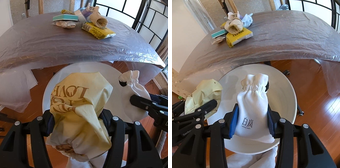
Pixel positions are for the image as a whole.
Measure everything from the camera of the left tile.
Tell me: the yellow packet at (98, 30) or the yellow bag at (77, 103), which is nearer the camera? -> The yellow bag
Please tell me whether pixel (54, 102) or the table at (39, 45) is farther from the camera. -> The table at (39, 45)
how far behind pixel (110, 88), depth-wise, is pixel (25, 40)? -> 0.022 m
